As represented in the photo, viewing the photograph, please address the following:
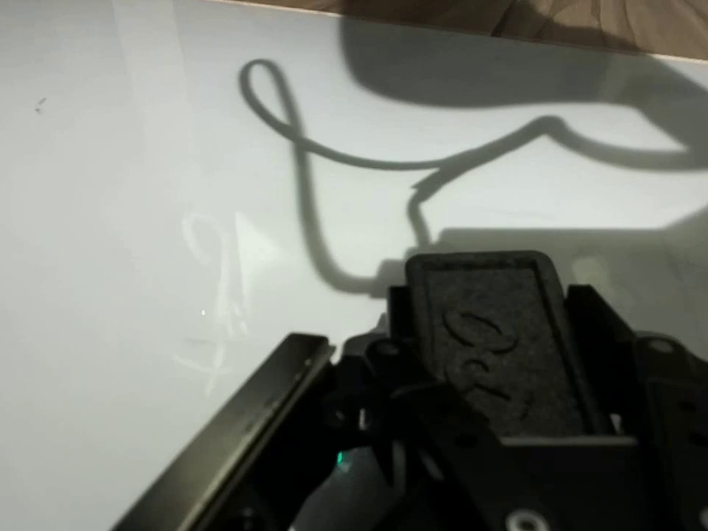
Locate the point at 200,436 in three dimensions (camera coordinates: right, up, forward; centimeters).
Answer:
(-2.6, -3.0, 9.6)

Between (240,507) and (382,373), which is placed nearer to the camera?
(240,507)

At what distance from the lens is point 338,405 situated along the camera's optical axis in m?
0.115

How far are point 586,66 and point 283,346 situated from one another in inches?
17.25

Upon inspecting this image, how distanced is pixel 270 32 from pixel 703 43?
42.5cm

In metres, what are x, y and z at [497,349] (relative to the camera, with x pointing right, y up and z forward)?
(0.040, -0.023, 0.147)

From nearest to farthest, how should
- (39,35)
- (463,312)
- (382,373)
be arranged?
1. (382,373)
2. (463,312)
3. (39,35)

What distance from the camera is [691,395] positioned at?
0.096 meters

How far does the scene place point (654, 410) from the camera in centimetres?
9.2

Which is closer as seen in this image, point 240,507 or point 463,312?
point 240,507

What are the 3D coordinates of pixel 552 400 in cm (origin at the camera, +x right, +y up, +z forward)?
(5.1, -3.4, 13.5)

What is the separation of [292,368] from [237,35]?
0.451m

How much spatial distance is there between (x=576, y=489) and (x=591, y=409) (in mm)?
53

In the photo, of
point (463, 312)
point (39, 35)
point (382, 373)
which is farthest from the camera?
point (39, 35)

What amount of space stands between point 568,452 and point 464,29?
1.739 ft

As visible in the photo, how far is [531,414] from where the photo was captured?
0.132 m

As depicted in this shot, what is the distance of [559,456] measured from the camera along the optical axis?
0.297 ft

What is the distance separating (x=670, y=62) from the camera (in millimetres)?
464

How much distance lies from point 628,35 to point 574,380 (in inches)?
20.78

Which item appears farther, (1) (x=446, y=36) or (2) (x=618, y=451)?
(1) (x=446, y=36)

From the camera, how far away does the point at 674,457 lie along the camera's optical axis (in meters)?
0.079

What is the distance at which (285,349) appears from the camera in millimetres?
120

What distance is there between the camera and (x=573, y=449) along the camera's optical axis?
0.302 ft
